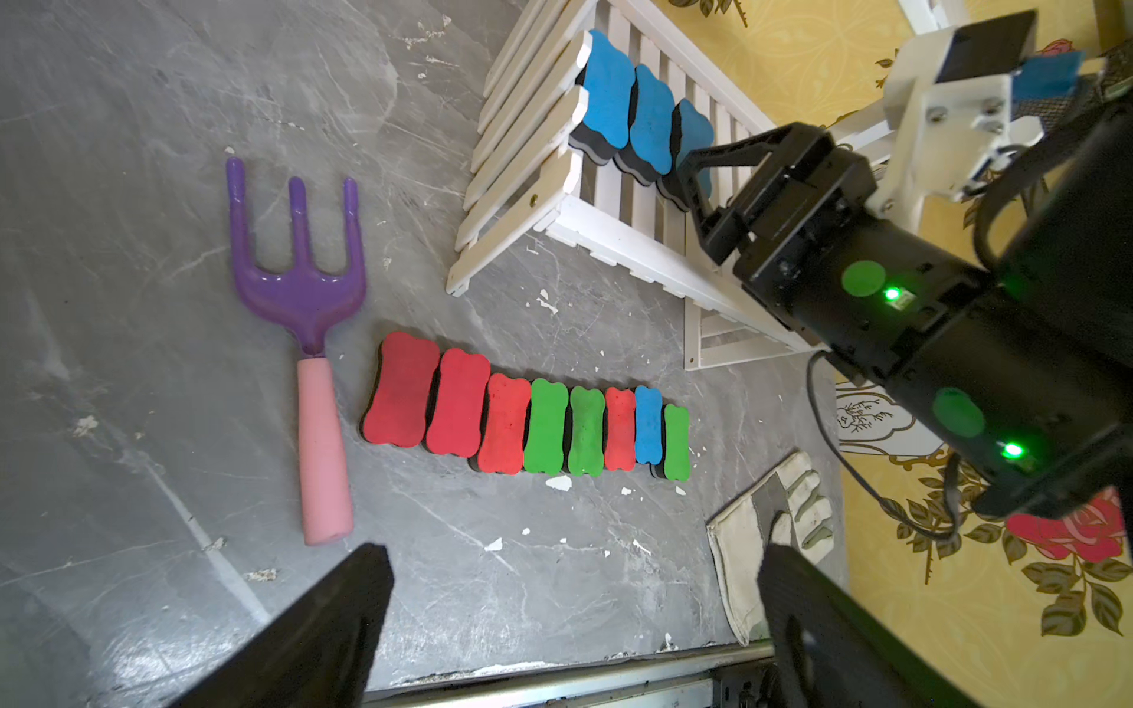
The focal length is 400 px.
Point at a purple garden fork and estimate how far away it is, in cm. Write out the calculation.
Position in the image: (301, 298)
Endpoints: (290, 178), (322, 543)
Apparent size = √((322 - 290)² + (543 - 178)²) = 366 px
True size ≈ 20.9 cm
Depth = focal length × true size / apparent size = 400 × 20.9 / 366 = 22.8 cm
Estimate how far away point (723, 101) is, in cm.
35.7
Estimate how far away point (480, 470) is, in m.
0.290
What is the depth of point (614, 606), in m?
0.354
